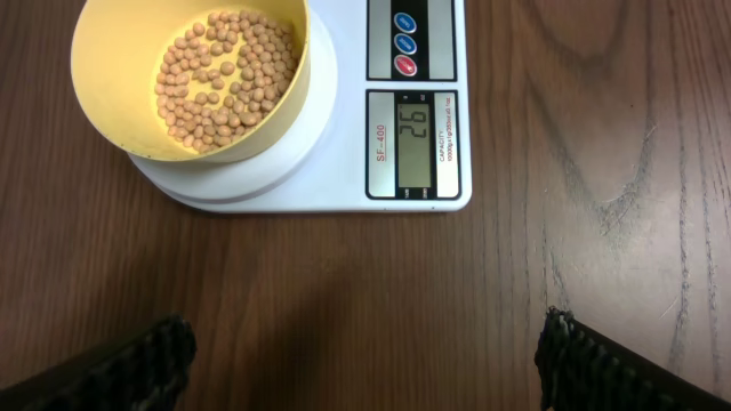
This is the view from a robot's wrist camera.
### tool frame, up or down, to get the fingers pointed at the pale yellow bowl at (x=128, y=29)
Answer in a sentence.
It's up.

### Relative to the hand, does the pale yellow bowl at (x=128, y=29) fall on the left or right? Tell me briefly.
Left, judging by the image.

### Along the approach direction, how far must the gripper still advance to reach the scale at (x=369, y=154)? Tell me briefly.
Looks like 13.9 cm.

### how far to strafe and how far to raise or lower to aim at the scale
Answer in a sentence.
Shift 0.1 cm right and 0.3 cm up.

